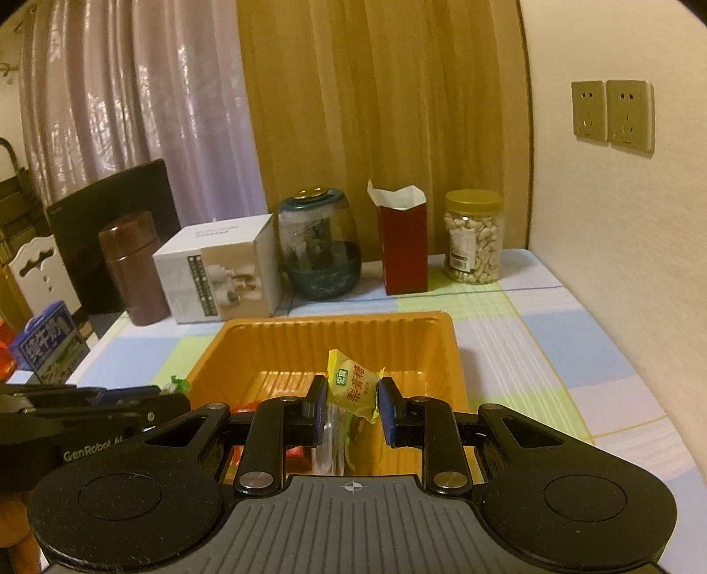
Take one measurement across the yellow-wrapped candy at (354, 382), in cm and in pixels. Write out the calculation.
Real span: about 2.2 cm
Endpoints: (342, 409), (362, 365)
Span in pixels = sqrt((362 - 342)^2 + (409 - 365)^2) = 48 px
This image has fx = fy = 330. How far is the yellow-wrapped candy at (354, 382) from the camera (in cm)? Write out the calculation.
Depth = focal length * real span / span in pixels = 330 * 2.2 / 48 = 15.1 cm
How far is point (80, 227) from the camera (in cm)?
65.9
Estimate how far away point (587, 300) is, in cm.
41.2
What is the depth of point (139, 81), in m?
1.04
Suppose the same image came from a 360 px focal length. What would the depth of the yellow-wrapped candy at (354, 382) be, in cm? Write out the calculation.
Depth = focal length * real span / span in pixels = 360 * 2.2 / 48 = 16.5 cm
